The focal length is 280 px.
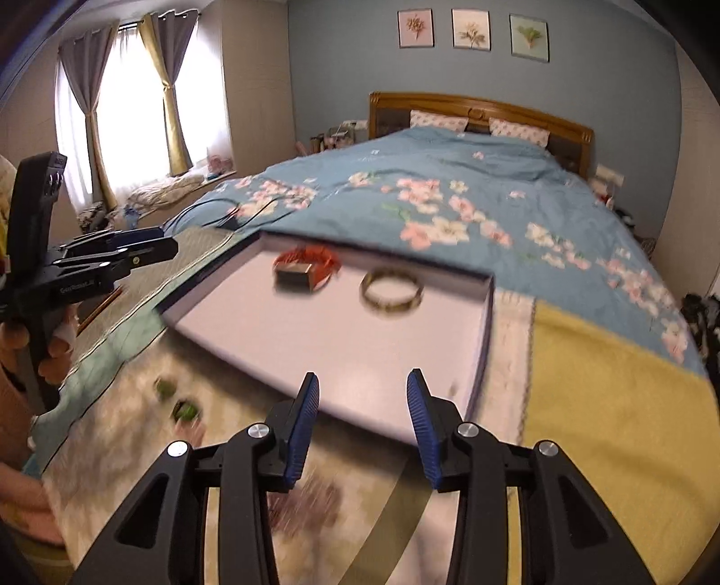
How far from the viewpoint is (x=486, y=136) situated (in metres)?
1.46

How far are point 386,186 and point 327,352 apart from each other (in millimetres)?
589

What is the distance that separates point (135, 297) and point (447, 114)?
222.5 centimetres

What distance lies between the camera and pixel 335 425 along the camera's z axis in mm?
178

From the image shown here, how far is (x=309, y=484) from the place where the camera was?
14.7 cm

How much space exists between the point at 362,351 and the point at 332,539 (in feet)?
0.49

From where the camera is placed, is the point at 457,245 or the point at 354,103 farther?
the point at 354,103

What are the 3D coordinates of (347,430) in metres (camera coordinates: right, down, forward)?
(-0.010, 0.081, 0.176)

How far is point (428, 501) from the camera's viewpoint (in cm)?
13.6

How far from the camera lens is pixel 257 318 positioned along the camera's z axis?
261 millimetres

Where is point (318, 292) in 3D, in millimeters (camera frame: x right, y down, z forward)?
(-45, -20, 289)

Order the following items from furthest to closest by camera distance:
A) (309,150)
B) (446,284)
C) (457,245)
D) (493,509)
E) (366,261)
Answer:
(309,150)
(457,245)
(366,261)
(446,284)
(493,509)

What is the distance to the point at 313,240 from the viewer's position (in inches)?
12.94

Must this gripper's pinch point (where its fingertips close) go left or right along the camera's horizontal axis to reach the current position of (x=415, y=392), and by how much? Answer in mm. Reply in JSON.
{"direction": "right", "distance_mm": 20}

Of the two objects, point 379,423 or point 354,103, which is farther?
point 354,103

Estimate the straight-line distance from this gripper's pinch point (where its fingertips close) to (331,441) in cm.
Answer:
6.8

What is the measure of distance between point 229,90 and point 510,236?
2.53 meters

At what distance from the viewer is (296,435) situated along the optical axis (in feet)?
0.26

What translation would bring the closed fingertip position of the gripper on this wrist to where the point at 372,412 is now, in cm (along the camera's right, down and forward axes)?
(0.6, 3.5, 5.7)

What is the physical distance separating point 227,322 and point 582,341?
0.36m

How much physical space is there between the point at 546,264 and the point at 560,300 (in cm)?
13.3

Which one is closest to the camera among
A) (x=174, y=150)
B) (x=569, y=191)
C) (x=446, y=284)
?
(x=446, y=284)

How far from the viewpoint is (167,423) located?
172 mm

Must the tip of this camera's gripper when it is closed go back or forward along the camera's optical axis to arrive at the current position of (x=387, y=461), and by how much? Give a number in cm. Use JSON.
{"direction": "forward", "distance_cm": 3.0}

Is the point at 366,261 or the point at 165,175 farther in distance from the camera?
the point at 165,175

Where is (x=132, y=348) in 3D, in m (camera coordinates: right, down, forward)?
(-0.257, 0.042, 0.228)

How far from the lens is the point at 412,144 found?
1481 millimetres
